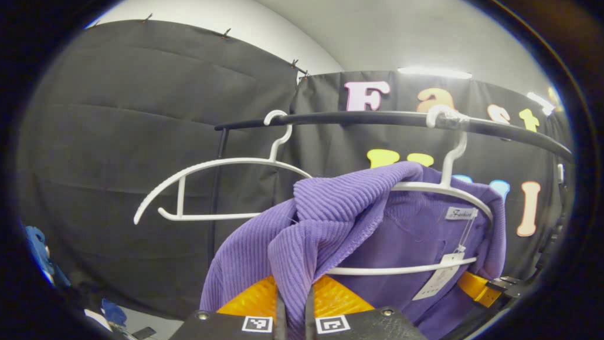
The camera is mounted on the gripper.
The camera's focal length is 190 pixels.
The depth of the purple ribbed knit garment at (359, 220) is 12.3 centimeters.
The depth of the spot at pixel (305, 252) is 10.5 centimeters.
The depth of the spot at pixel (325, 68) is 223.0 centimeters.
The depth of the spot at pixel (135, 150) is 54.7 centimeters.
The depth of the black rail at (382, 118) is 20.8 centimeters.
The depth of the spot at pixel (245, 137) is 96.6 centimeters.
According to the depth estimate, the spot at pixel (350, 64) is 263.7 centimeters from the camera.
